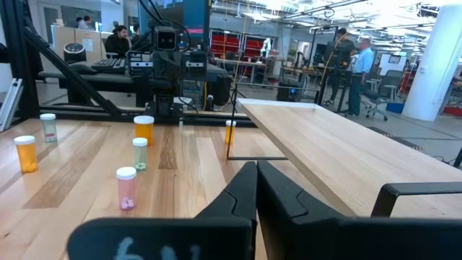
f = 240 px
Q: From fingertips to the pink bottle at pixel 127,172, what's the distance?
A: 287 mm
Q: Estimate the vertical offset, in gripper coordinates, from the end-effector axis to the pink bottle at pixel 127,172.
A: 119 mm down
